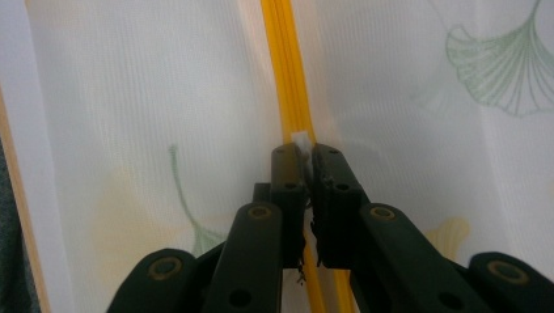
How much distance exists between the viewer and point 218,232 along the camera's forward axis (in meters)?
0.117

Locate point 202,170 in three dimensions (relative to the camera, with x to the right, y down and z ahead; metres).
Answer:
(-0.028, 0.005, 0.105)

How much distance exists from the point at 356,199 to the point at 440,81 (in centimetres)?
7.5

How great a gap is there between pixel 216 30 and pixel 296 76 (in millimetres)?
39

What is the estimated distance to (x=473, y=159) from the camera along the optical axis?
0.119m

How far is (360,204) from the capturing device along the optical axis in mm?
74

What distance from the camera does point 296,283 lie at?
3.84 inches

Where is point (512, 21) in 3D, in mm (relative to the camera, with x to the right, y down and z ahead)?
(95, -54, 114)

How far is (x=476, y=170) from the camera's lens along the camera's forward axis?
0.392 ft

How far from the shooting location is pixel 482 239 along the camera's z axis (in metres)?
0.123

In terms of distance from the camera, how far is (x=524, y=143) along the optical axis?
0.118 m

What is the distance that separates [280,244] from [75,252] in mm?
98

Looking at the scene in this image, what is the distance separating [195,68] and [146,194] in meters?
0.054

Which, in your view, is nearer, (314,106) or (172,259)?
(172,259)

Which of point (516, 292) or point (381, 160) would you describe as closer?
point (516, 292)

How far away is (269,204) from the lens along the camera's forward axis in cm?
7.3

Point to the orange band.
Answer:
[287, 63]
